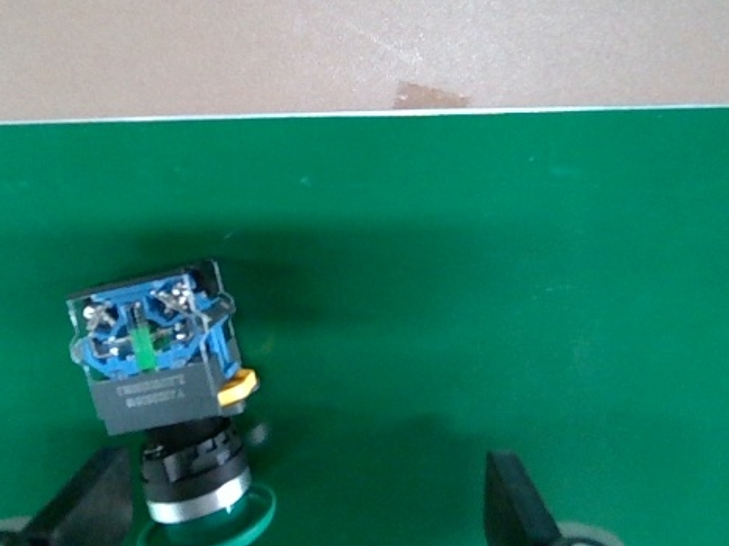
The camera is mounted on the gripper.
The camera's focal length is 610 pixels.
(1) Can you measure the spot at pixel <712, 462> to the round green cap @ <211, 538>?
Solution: around 149 mm
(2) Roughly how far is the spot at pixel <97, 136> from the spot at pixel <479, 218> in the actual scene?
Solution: around 110 mm
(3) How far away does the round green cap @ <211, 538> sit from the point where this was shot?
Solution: around 169 mm
